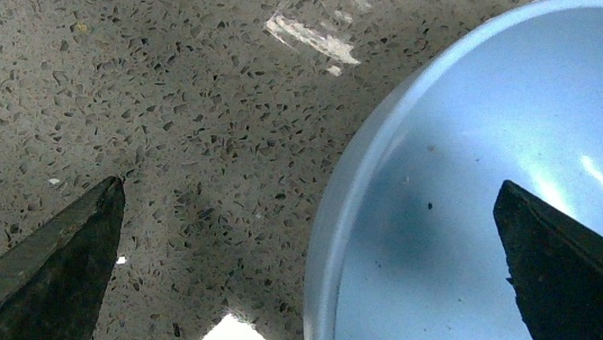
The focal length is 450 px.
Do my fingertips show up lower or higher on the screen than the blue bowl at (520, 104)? lower
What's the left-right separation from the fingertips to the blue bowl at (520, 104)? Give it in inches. right 2.6 inches
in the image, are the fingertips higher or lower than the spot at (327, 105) lower
